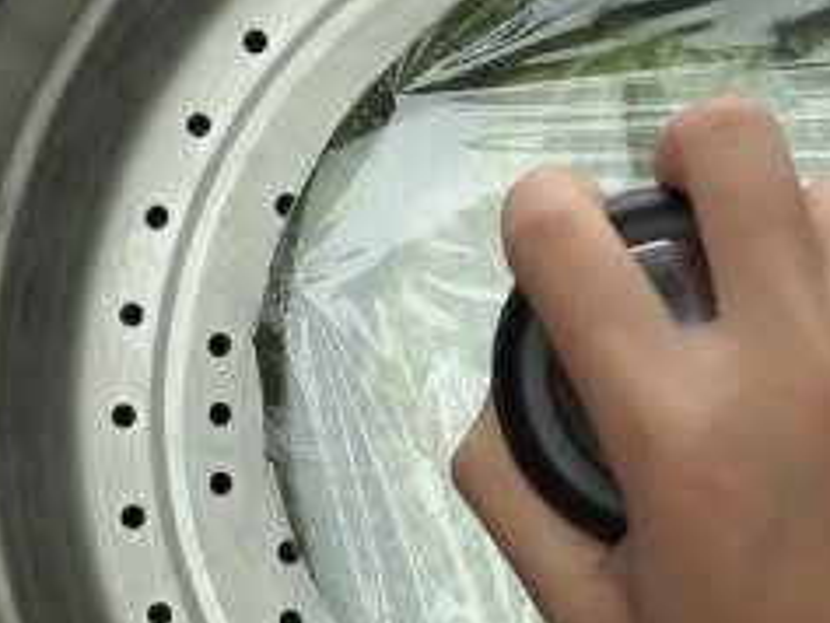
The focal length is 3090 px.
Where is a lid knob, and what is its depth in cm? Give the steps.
Pixel: (548, 383)
Edge pixels: (537, 491), (670, 190)
Span in pixels = √((670 − 537)² + (491 − 190)²) = 329 px
True span ≈ 5.5 cm
Depth = focal length × true span / span in pixels = 3090 × 5.5 / 329 = 51.7 cm
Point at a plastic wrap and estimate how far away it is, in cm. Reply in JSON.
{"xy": [604, 106], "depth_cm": 62.2}
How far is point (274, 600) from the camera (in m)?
0.633
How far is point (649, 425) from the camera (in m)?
0.472
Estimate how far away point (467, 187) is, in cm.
62.0
